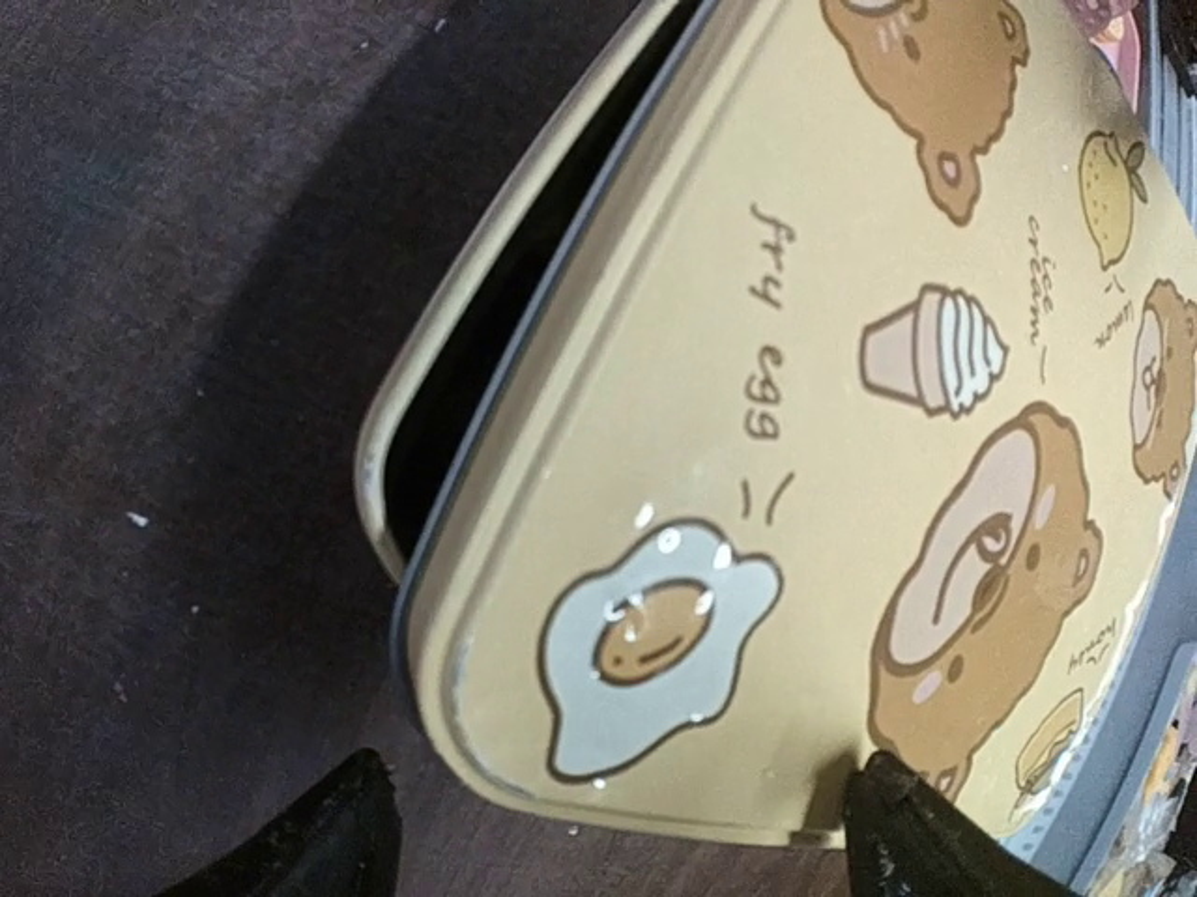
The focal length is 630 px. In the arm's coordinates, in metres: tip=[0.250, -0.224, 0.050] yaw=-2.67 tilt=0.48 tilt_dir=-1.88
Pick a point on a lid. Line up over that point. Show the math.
Lid: pixel (825, 456)
Going straight down, the gripper lands at: (621, 794)
Error right in the image ≈ 0.021 m
Error up in the image ≈ 0.057 m
Image right, in the arm's axes = (cos(yaw), sin(yaw)) = (cos(-2.67), sin(-2.67)) = (-0.891, -0.454)
Image up, in the arm's axes = (-sin(yaw), cos(yaw)) = (0.454, -0.891)
Move = error right × image right + error up × image up = 0.021 × (-0.891, -0.454) + 0.057 × (0.454, -0.891) = (0.007, -0.060) m
New position = tip + move = (0.250, -0.224) + (0.007, -0.060) = (0.257, -0.284) m
Distance to move = √(0.007² + (-0.060)²) = 0.060 m
Lined up before the move (within 0.02 m)? 0.060 ≥ 0.02, so no
